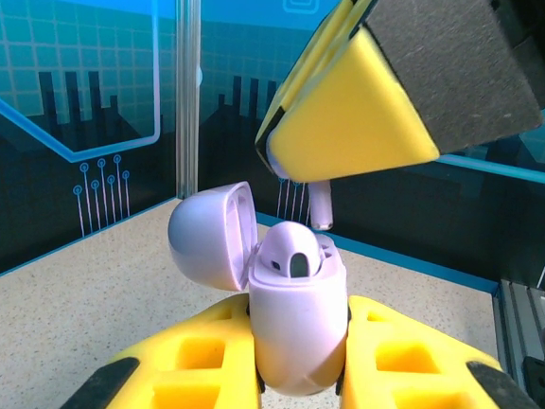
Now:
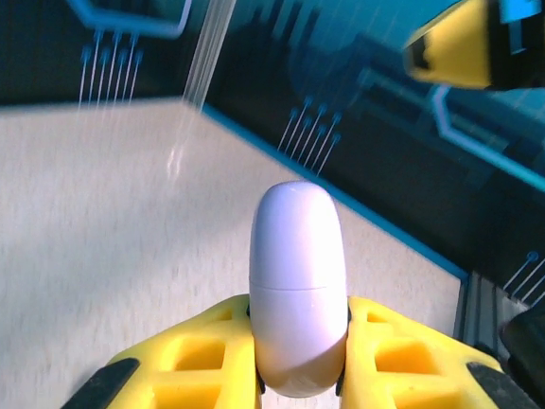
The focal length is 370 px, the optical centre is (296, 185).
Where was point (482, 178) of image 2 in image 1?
[475, 187]
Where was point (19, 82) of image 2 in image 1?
[23, 234]
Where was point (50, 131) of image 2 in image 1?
[60, 271]
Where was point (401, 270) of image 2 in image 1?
[427, 302]
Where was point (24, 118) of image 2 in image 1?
[34, 267]
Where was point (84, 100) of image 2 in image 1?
[87, 230]
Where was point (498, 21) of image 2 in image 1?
moved
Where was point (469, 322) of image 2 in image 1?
[512, 338]
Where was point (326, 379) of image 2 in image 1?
on the gripper
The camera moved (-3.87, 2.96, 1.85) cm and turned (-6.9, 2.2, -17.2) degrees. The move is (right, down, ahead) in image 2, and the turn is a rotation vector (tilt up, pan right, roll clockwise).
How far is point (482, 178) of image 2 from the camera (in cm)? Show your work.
In image 1: (475, 187)
Lens distortion: small
With the camera's turn undone = (475, 187) rotated by (6.9, -2.2, 17.2) degrees = (456, 193)
Disparity in x = 456 - 482 = -26 px
Pixels from centre = 456 - 296 = 160 px
Depth = (focal length * move right - pixels from centre * move ahead) / disparity = (370 * (-3.87) - 160 * 1.85) / (-26) = (-1431.9 - 296) / (-26) = -1727.9 / (-26) = 66.5 cm
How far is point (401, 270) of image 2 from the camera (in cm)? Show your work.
In image 1: (427, 302)
Lens distortion: small
With the camera's turn undone = (427, 302) rotated by (6.9, -2.2, 17.2) degrees = (375, 284)
Disparity in x = 375 - 401 = -26 px
Pixels from centre = 375 - 296 = 79 px
Depth = (focal length * move right - pixels from centre * move ahead) / disparity = (370 * (-3.87) - 79 * 1.85) / (-26) = (-1431.9 - 146.15) / (-26) = -1578.05 / (-26) = 60.7 cm
